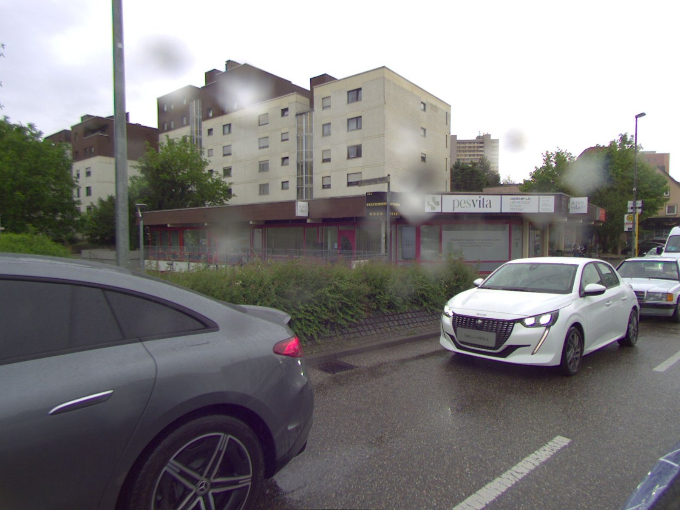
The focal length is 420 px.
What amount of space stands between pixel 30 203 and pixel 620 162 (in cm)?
5591

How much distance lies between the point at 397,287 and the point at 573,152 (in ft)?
143

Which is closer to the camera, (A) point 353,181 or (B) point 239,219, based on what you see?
(B) point 239,219

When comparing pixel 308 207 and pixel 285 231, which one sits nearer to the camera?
pixel 308 207

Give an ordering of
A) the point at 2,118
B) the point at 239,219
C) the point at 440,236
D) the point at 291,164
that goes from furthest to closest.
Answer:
the point at 291,164
the point at 239,219
the point at 440,236
the point at 2,118

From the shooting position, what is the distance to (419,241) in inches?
847

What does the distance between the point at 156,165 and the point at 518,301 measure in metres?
38.4

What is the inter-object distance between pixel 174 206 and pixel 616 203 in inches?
1565

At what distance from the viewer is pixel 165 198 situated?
38.5 m

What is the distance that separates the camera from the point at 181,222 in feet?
114

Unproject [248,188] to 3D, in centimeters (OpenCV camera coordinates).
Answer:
(-1150, -807, 5268)

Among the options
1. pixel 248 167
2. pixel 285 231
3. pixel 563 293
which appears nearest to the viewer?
pixel 563 293

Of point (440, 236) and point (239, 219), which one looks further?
point (239, 219)

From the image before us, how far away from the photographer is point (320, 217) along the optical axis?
82.7ft

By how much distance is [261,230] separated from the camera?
29.0m

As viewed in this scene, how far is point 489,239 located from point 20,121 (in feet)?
66.2

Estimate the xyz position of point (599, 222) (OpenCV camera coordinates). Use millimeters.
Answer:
(21300, -2559, 34960)

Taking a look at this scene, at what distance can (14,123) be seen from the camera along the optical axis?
6082mm

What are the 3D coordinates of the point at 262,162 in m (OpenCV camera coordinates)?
(-9.50, -10.77, 51.10)

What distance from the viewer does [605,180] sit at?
40844 millimetres

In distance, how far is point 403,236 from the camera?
2231cm

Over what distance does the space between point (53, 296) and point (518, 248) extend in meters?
23.9

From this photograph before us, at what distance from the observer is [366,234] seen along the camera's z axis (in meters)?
23.8
